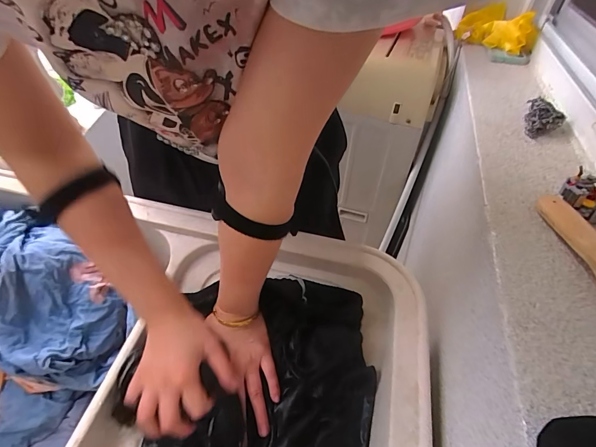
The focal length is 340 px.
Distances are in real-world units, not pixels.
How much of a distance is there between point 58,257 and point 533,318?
563 mm

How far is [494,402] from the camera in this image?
0.874 ft

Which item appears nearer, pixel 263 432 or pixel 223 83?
pixel 223 83

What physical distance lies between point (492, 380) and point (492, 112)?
0.449 metres

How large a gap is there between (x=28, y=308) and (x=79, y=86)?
0.336 m

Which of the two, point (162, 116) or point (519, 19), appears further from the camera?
point (519, 19)

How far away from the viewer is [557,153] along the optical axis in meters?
0.465

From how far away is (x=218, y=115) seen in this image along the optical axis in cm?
29.8

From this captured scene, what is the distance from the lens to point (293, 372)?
424 mm

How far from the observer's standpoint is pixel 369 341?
17.53 inches

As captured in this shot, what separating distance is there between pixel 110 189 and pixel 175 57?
8.47 inches

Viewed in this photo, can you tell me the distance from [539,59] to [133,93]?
0.750 m

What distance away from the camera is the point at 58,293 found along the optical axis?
466 mm

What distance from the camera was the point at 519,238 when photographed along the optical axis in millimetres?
355

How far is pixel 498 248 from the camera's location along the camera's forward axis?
34.1 centimetres

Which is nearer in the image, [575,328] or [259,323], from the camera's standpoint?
[575,328]

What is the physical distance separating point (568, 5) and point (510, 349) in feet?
2.725

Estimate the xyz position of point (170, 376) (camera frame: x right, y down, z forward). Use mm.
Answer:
(-139, 168, 374)

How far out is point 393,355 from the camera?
39.6cm

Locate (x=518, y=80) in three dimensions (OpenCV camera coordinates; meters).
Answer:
(0.428, -0.276, 0.656)

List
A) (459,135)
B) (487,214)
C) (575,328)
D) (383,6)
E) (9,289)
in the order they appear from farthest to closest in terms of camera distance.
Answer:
(459,135) > (9,289) > (487,214) > (575,328) > (383,6)

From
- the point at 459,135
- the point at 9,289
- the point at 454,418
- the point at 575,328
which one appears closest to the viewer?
the point at 575,328

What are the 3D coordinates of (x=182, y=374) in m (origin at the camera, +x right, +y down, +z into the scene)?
(-0.126, 0.167, 0.376)
